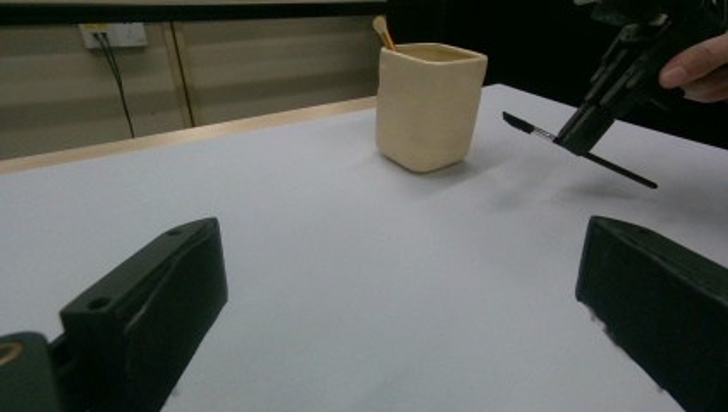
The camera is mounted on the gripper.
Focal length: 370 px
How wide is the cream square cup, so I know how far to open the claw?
About 9.7cm
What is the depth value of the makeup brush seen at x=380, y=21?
About 35.3cm
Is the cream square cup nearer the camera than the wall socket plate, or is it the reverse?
The cream square cup
